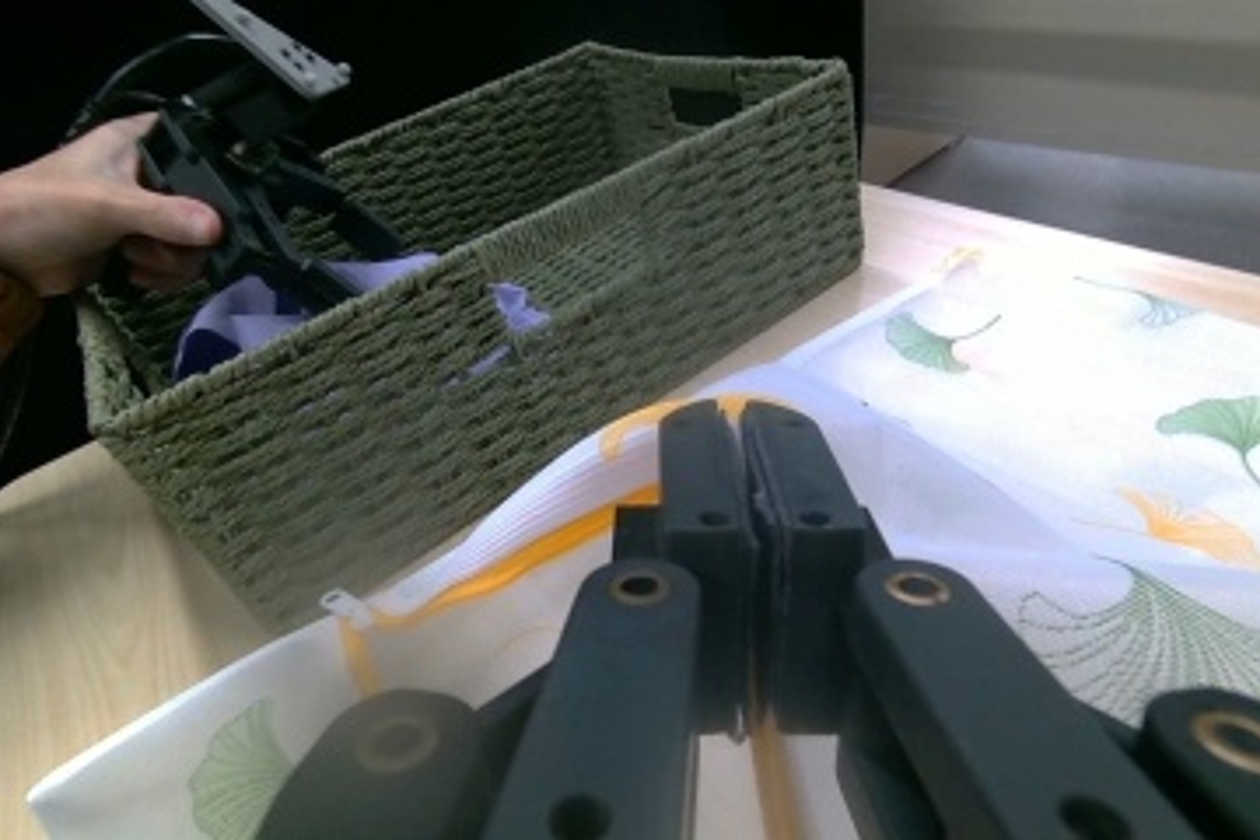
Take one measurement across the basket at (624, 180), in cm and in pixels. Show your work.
Actual size ≈ 37.2 cm
Opposite edges: (150, 491), (845, 71)
Apparent size = √((845 - 150)² + (491 - 71)²) = 812 px
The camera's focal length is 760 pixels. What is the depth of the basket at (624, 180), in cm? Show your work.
Distance = focal length × actual size / apparent size = 760 × 37.2 / 812 = 34.8 cm
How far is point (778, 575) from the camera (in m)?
0.078
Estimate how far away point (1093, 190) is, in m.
1.448
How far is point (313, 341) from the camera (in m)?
0.288
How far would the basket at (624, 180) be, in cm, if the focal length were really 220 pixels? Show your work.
Distance = focal length × actual size / apparent size = 220 × 37.2 / 812 = 10.1 cm
